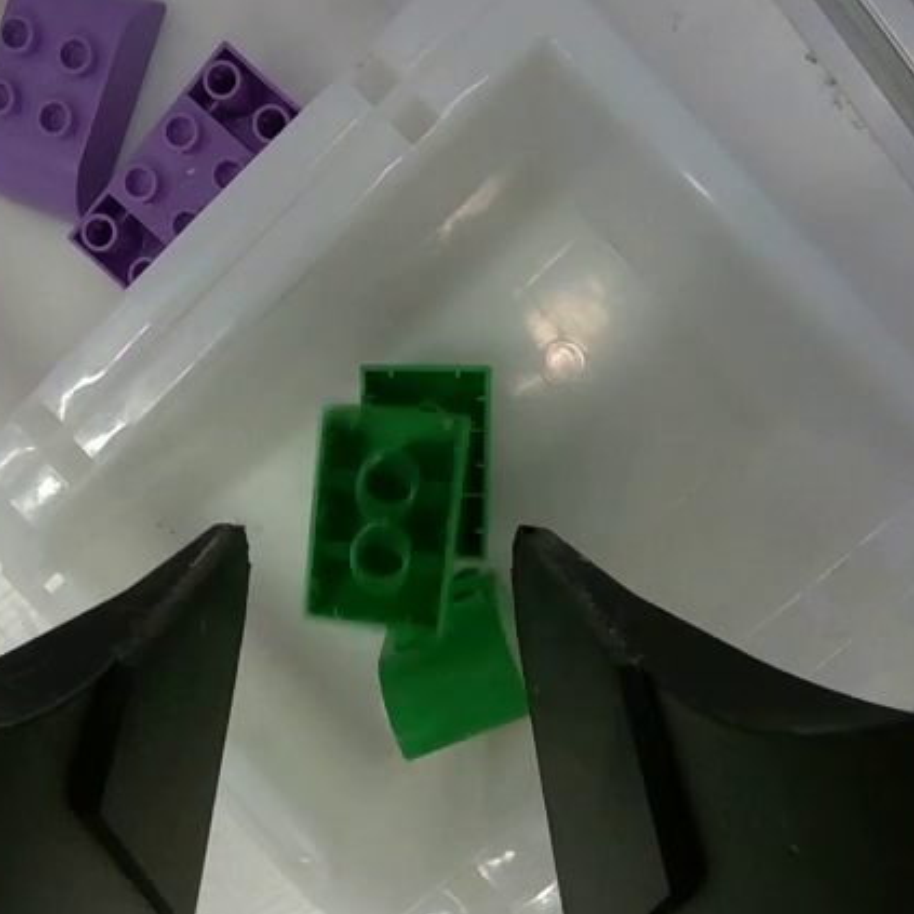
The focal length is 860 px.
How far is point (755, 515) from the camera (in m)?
0.221
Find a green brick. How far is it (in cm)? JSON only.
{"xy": [392, 463], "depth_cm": 18.2}
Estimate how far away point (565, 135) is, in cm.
17.5
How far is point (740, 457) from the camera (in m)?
0.221
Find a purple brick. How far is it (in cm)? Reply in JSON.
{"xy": [74, 39], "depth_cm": 20.8}
